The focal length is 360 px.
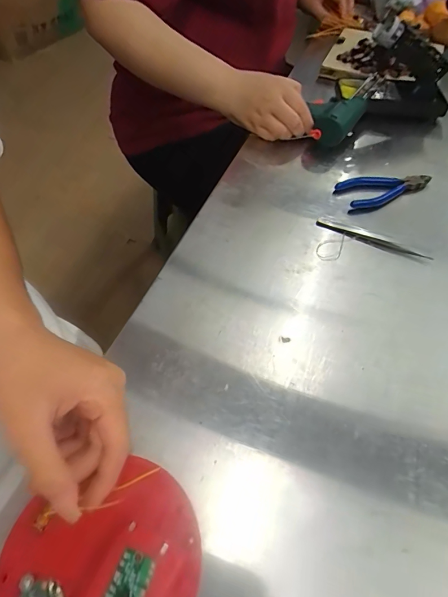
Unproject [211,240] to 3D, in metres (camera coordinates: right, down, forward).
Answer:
(-0.014, -0.065, 0.412)

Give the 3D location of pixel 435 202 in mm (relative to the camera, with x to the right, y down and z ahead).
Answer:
(265, -121, 457)

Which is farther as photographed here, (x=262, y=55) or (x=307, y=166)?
(x=262, y=55)

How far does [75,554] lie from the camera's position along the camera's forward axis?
0.227 meters

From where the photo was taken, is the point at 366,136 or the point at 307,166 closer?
the point at 307,166

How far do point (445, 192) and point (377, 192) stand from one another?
0.293 feet

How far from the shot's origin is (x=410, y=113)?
1.860ft

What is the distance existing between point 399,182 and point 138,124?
1.862ft

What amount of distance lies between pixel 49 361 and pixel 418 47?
0.625 m

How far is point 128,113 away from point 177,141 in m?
0.144

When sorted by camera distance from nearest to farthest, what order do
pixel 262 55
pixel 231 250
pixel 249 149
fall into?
1. pixel 231 250
2. pixel 249 149
3. pixel 262 55

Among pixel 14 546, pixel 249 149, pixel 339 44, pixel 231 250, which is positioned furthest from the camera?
pixel 339 44

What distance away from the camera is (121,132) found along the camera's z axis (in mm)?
820

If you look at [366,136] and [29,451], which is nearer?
[29,451]

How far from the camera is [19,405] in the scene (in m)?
0.214

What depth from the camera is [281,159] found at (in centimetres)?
53.4

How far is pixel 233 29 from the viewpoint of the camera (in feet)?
2.410

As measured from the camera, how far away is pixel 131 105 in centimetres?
77.0

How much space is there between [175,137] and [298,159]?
1.069 feet

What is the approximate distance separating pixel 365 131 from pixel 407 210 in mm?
185

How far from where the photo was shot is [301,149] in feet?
1.713

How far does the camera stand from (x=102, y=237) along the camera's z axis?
1.480 meters

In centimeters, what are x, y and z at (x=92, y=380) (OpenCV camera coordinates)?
(-8.1, 5.0, 22.6)
